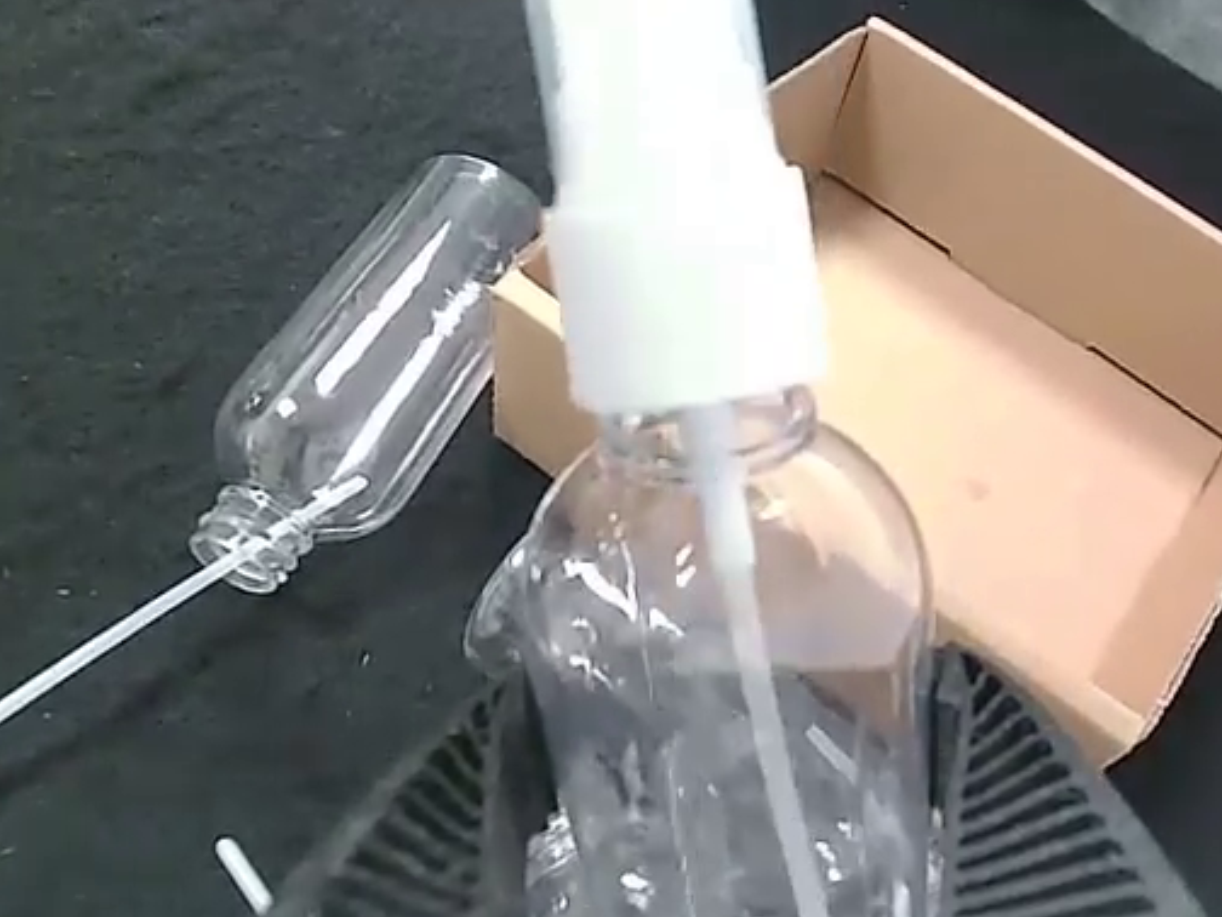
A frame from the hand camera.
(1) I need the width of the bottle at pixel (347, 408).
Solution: About 4.1 centimetres
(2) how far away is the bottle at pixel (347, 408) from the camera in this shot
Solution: About 22.9 centimetres
